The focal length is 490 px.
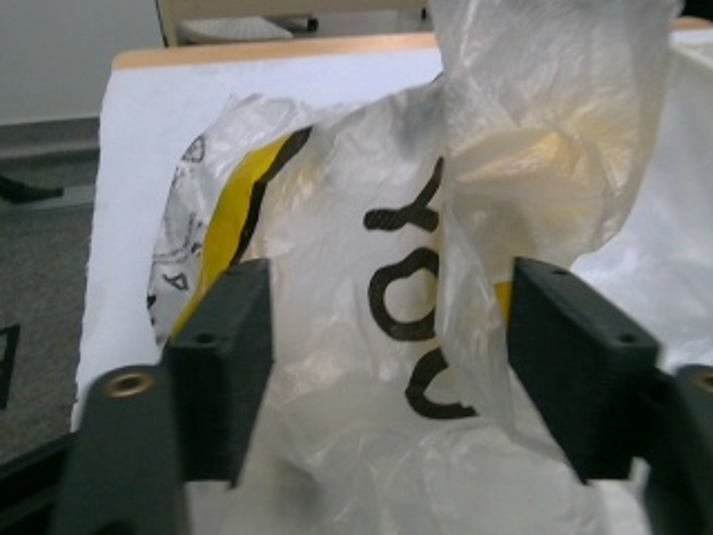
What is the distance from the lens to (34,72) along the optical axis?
1259mm

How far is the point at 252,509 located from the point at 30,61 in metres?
1.49

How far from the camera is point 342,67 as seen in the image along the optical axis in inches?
18.05

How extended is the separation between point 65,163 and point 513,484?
1.54m

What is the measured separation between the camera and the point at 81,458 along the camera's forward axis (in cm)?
5.2

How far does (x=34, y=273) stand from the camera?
1076 mm

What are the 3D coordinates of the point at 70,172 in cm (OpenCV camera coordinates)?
(-81.3, -26.9, 134.1)

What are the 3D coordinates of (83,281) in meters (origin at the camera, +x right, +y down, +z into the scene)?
(-0.617, 0.033, 1.070)

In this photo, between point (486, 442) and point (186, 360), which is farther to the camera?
point (486, 442)

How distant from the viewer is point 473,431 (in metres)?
0.19

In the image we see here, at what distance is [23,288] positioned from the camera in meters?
1.04

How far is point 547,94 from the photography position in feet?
0.41

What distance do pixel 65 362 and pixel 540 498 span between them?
97.9 centimetres

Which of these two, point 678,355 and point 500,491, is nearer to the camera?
point 500,491

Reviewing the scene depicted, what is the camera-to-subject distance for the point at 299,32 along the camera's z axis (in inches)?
80.29

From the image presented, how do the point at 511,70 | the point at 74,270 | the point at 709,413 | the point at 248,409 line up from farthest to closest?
the point at 74,270
the point at 511,70
the point at 248,409
the point at 709,413

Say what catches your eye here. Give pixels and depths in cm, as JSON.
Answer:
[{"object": "bag", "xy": [426, 277], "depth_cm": 15.0}]

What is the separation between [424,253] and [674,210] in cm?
25.5
